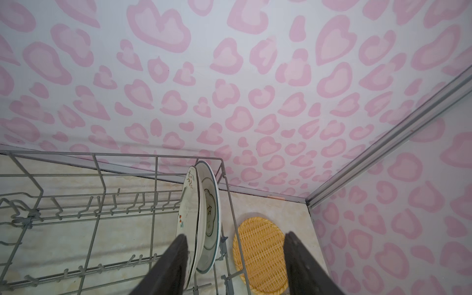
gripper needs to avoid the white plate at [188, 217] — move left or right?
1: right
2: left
1

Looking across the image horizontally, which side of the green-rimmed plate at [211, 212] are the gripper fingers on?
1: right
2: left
1

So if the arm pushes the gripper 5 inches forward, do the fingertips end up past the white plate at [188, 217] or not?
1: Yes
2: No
2

